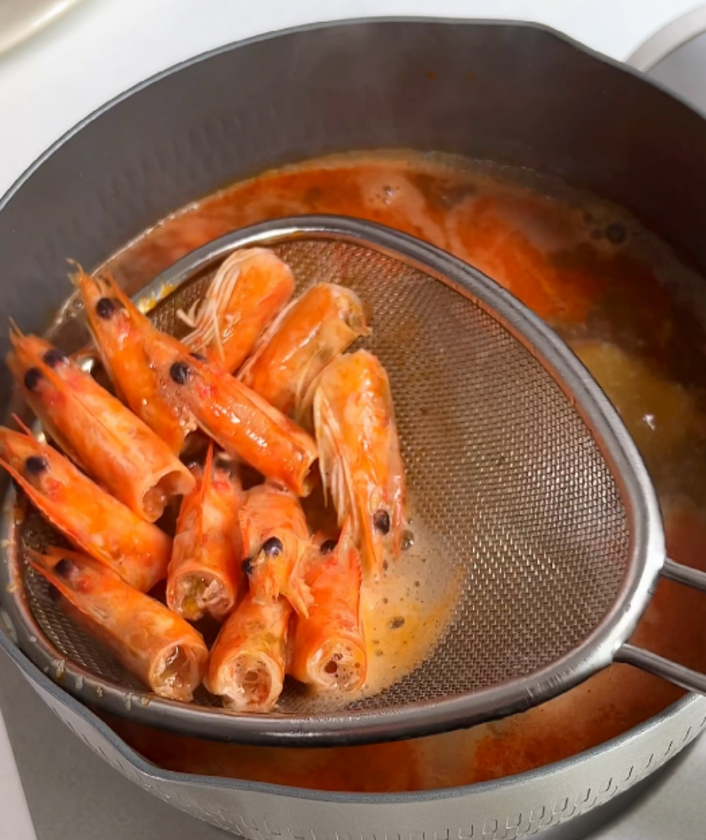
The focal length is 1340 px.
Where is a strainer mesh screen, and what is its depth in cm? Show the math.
Pixel: (462, 482)
Edges: (315, 238), (563, 654)
Size in pixels = √((563 - 315)² + (654 - 238)²) = 484 px
True size ≈ 12.8 cm
Depth = focal length · true size / size in pixels = 1340 · 12.8 / 484 = 35.4 cm
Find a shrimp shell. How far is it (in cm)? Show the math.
Pixel: (360, 453)
Edges: (345, 355), (379, 574)
Size in pixels = √((379 - 345)² + (574 - 355)²) = 222 px
True size ≈ 5.9 cm
Depth = focal length · true size / size in pixels = 1340 · 5.9 / 222 = 35.6 cm
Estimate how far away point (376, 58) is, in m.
0.374
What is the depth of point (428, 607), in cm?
35.0
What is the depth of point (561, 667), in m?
0.302
